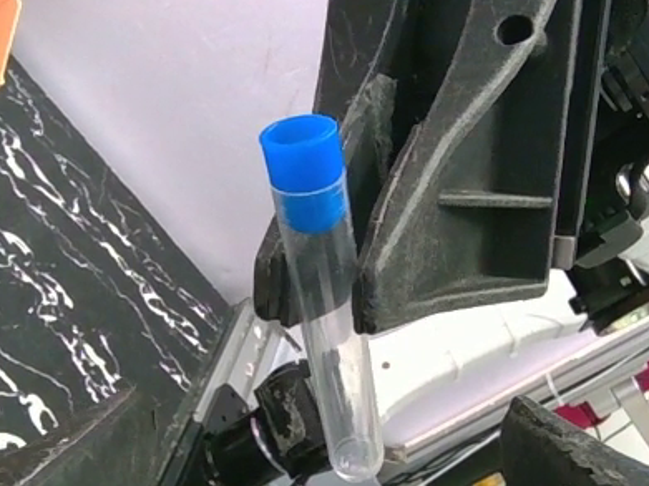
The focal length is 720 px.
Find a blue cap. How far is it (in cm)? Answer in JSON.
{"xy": [299, 140], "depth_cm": 11.0}
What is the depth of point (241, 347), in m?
0.781
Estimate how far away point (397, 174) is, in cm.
13.9
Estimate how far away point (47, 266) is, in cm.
58.3
